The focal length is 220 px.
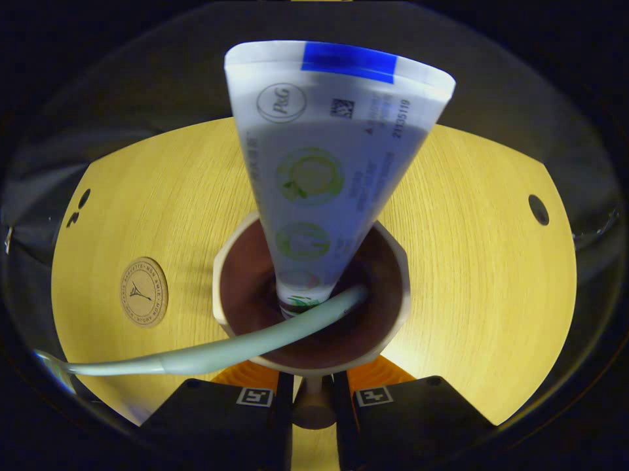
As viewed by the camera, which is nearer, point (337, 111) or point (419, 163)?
point (337, 111)

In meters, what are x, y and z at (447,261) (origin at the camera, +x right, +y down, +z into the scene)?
(0.119, 0.025, 0.161)

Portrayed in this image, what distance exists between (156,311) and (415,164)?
0.330m

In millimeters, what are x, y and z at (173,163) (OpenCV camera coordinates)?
(-195, -115, 229)

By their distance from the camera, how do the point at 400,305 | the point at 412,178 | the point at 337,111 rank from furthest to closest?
1. the point at 412,178
2. the point at 400,305
3. the point at 337,111

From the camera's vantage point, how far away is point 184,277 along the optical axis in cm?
17.1

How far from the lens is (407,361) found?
0.133 metres

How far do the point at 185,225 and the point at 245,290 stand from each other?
0.468 feet

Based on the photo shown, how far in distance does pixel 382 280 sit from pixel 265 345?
0.203 ft

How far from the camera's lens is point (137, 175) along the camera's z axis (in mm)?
233

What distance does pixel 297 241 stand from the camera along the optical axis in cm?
6.6

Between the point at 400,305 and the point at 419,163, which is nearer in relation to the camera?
the point at 400,305

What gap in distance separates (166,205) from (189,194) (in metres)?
0.036

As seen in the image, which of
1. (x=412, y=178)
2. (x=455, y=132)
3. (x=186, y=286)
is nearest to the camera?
(x=186, y=286)

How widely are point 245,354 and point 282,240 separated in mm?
55

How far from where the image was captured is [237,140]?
231 millimetres

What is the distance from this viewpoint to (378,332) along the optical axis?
0.079 m

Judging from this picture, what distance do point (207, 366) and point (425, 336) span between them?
162 mm

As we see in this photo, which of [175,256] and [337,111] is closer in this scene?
[337,111]

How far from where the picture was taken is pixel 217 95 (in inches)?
7.76

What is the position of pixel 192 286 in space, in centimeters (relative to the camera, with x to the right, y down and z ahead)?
(-11.4, 5.4, 16.8)

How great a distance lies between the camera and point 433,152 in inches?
8.12

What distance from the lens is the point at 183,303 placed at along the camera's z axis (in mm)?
162
